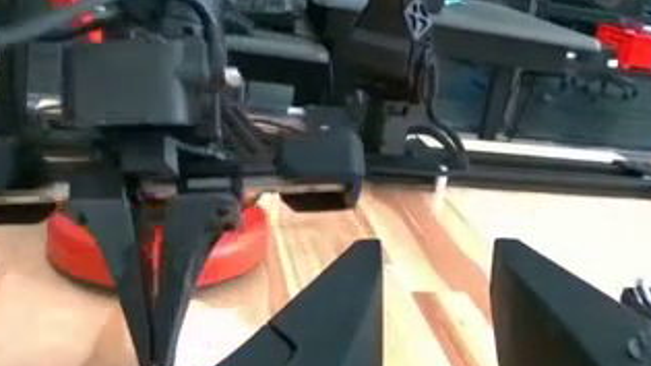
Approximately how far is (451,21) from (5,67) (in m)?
0.68

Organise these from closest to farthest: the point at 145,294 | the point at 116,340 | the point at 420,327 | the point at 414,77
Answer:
the point at 145,294
the point at 116,340
the point at 420,327
the point at 414,77

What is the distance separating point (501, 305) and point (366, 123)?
0.60m

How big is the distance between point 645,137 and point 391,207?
3.87 meters

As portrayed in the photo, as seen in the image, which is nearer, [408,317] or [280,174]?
[280,174]

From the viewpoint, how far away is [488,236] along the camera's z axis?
1.965 ft

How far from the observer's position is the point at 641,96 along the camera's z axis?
396.2 cm

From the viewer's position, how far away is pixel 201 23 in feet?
0.98

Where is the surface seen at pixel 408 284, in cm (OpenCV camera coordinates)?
(6.2, 7.4, 49.5)

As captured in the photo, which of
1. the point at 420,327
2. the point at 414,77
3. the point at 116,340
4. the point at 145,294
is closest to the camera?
the point at 145,294

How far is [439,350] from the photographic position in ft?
1.37

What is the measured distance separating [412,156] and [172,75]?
0.45 metres

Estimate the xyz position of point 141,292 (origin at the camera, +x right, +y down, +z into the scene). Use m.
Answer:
(-0.077, 0.046, 0.291)

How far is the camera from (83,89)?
0.28m

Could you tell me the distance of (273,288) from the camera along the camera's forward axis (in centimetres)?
46.3

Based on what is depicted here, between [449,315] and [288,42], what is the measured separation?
2.067 feet

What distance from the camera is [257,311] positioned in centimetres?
43.5

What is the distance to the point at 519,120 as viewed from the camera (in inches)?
157.21

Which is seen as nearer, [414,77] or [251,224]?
[251,224]

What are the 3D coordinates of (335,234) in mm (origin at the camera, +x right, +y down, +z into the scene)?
(10, 42, 559)

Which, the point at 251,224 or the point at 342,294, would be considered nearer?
the point at 342,294

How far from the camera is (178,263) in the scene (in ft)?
0.96

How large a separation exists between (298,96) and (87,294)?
609 mm
